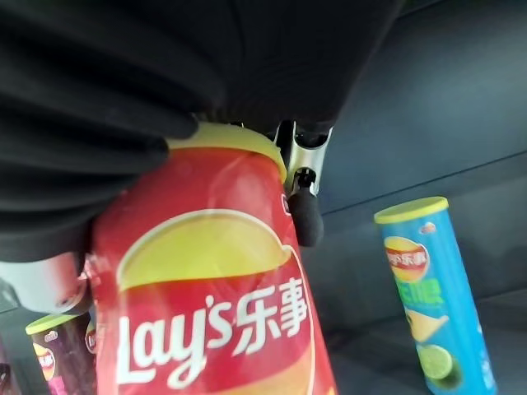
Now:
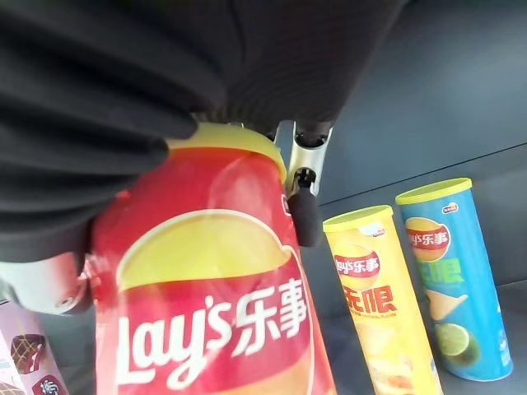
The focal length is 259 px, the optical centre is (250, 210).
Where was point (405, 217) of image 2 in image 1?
[384, 236]
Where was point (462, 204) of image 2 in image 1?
[439, 224]
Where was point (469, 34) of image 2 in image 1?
[441, 56]
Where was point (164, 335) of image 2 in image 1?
moved
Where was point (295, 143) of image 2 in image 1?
on the gripper
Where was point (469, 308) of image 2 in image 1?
[450, 329]
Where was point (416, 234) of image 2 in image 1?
[395, 254]
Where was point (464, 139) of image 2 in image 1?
[438, 156]
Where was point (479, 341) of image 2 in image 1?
[462, 364]
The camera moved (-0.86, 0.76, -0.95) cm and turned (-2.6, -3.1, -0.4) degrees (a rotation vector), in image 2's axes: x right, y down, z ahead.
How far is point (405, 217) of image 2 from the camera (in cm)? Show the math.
Same point in image 1: (384, 236)
Lens distortion: small
Without the rotation = (384, 236) rotated by (2.6, 3.1, 0.4) degrees = (402, 226)
Shift in y = 226 - 217 = 9 px, too small to triangulate
Depth ≈ 23.9 cm
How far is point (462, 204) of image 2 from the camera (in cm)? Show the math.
Same point in image 1: (439, 224)
Lens distortion: small
Without the rotation = (439, 224) rotated by (2.6, 3.1, 0.4) degrees = (461, 214)
Shift in y = 214 - 204 = 10 px
Pixels from centre = 214 - 210 = 4 px
Depth = (focal length * move down - pixels from centre * move ahead) / shift = (259 * 0.76 - 4 * (-0.95)) / 10 = (196.84 - (-3.8)) / 10 = 200.64 / 10 = 20.1 cm
